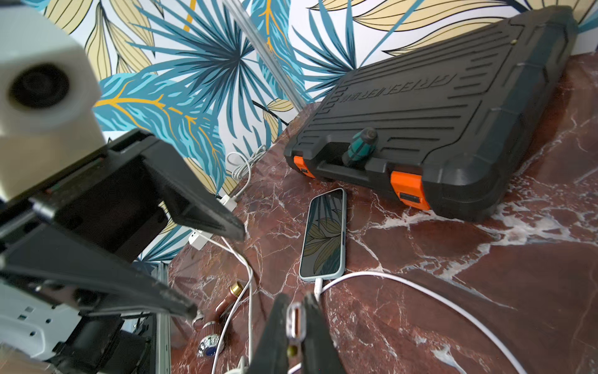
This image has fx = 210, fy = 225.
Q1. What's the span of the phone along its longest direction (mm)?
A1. Approx. 147 mm.

